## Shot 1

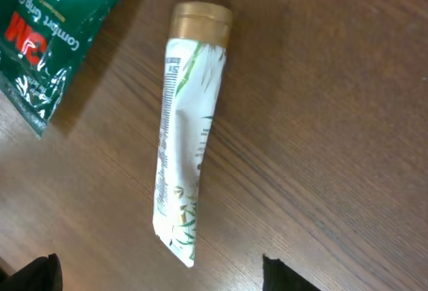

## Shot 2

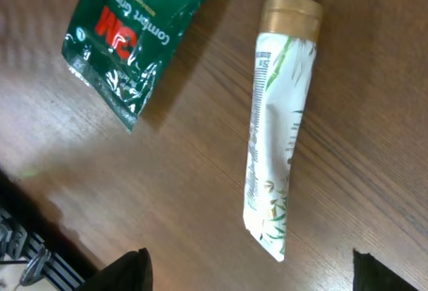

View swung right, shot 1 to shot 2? No
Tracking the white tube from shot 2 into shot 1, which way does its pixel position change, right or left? Left
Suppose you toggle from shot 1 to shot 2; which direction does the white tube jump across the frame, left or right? Right
